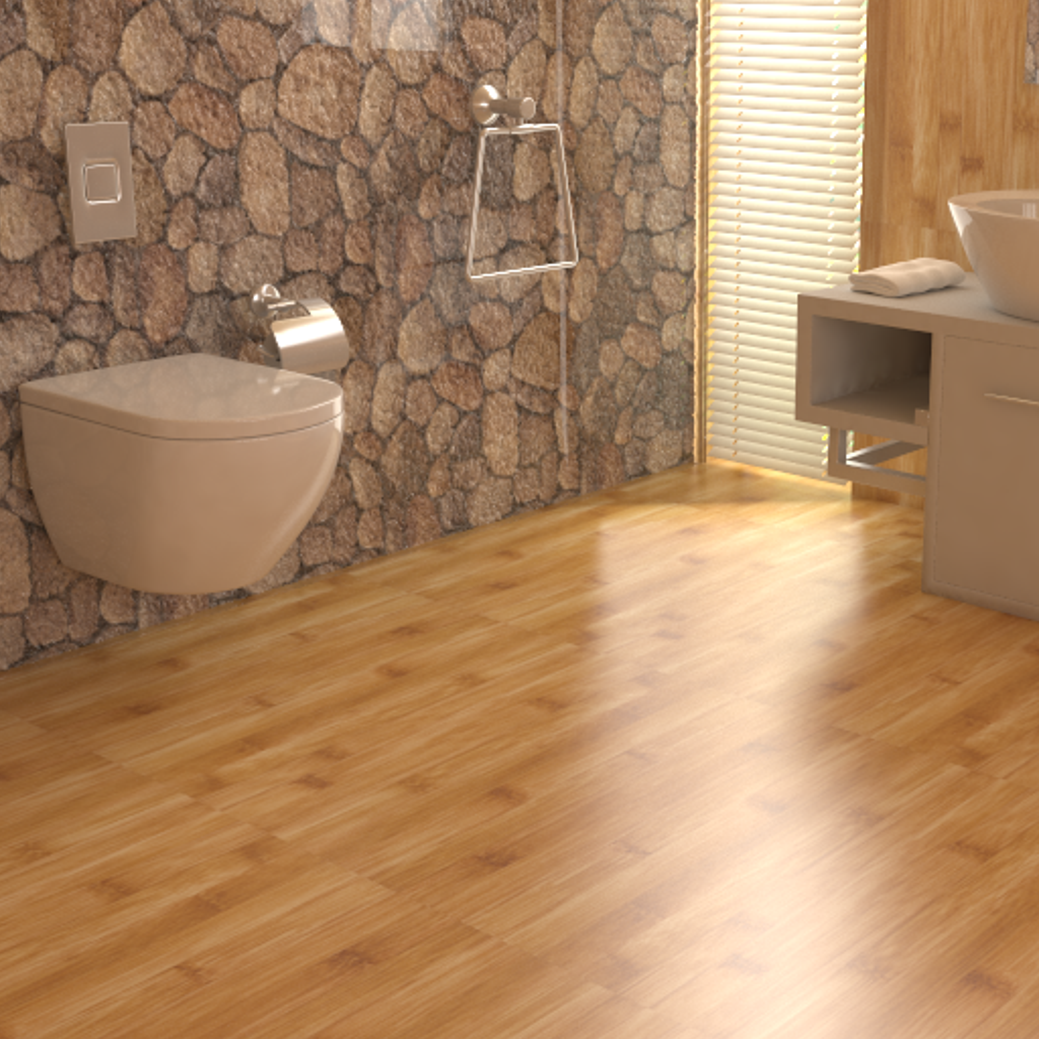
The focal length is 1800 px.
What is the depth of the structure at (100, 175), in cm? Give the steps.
Endpoints: (96, 122), (105, 241)
Physical size ≈ 20.4 cm
Apparent size = √((105 − 96)² + (241 − 122)²) = 119 px
Distance = focal length × physical size ÷ apparent size = 1800 × 20.4 ÷ 119 = 308.6 cm
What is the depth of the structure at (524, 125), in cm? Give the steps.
Endpoints: (486, 82), (478, 281)
Physical size ≈ 41.7 cm
Apparent size = √((486 − 478)² + (281 − 82)²) = 199 px
Distance = focal length × physical size ÷ apparent size = 1800 × 41.7 ÷ 199 = 377.2 cm
